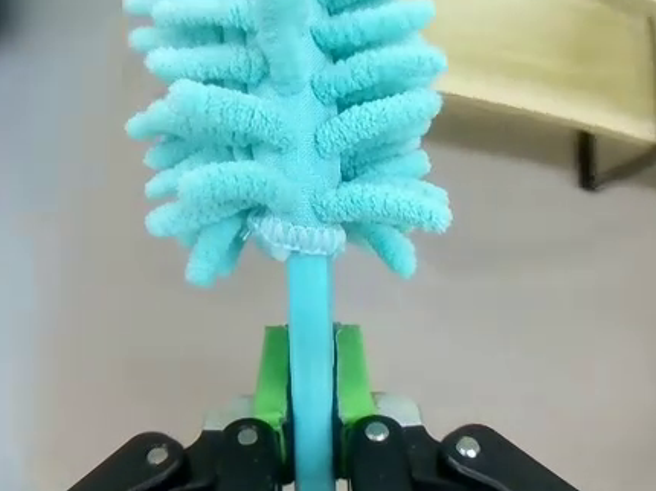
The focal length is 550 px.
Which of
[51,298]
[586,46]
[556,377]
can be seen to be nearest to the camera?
[586,46]

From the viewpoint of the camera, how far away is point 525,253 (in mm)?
593

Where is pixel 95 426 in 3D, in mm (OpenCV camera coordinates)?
(-238, 189, 519)

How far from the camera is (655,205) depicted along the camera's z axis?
2.038 feet

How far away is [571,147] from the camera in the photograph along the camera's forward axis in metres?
0.619

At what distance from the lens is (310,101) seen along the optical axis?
0.114m

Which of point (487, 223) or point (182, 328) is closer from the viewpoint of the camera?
point (182, 328)

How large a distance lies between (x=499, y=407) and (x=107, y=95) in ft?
1.814

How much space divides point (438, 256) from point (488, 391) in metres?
0.155

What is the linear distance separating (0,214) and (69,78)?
0.575 feet

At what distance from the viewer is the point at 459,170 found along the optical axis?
59.9 centimetres

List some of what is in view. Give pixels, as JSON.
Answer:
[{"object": "turquoise microfibre duster", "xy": [289, 75]}]

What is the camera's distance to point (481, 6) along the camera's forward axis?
45.8 centimetres

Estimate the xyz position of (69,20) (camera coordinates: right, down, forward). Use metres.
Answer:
(-0.313, -0.272, 0.584)

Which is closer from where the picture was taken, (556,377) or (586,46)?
(586,46)

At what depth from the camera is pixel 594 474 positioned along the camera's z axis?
0.564 metres

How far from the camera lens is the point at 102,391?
0.526 metres

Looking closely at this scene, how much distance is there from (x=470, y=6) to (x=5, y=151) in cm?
52.0
